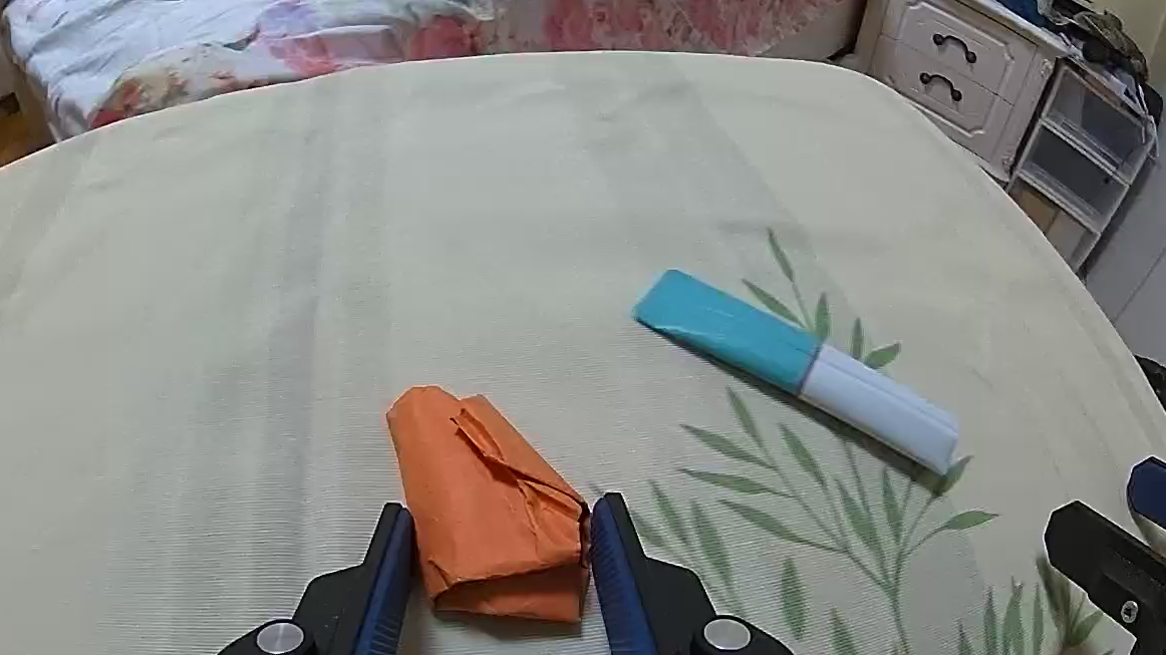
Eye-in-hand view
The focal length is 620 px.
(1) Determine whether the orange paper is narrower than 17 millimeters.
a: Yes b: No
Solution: b
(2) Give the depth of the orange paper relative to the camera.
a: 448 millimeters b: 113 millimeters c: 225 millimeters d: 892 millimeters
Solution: b
